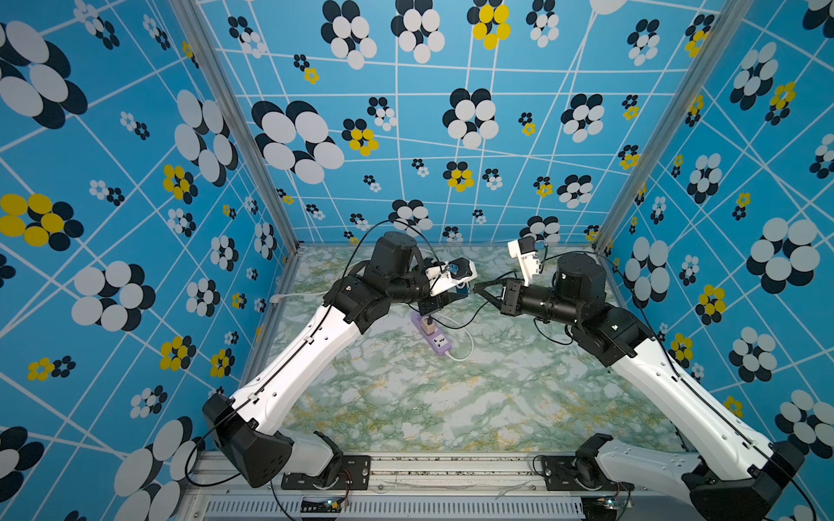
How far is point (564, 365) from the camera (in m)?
0.920
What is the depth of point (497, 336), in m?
0.981
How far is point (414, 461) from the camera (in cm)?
78.3
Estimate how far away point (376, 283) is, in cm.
52.3
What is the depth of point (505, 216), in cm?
117.6
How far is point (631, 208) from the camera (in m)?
1.086
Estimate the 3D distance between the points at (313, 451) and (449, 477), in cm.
35.4
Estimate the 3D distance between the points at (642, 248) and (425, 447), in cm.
89.5
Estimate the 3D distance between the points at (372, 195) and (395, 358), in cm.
55.2
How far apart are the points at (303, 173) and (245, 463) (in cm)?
87.3
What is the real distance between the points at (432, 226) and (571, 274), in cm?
77.8
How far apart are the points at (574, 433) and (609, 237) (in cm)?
72.9
